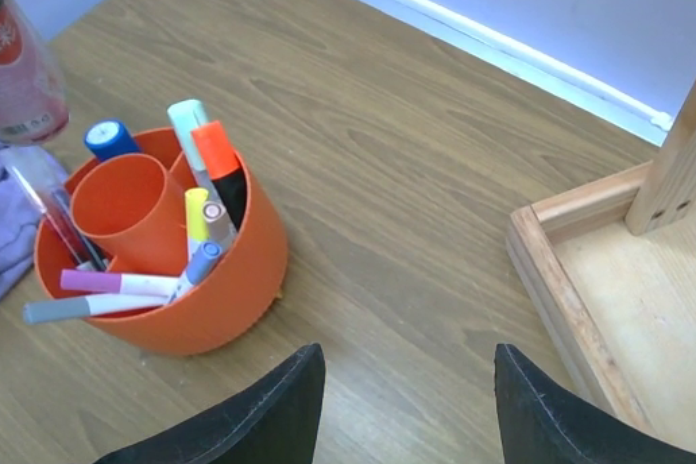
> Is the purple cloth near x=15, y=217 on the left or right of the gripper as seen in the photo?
left
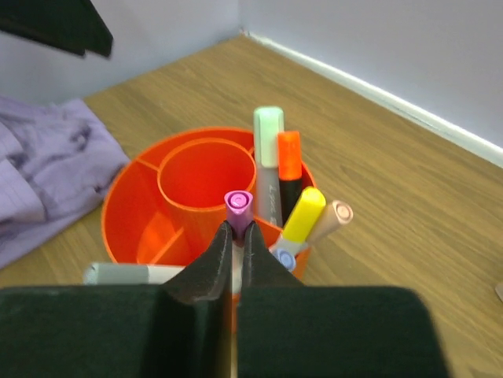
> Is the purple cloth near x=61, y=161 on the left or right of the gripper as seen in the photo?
left
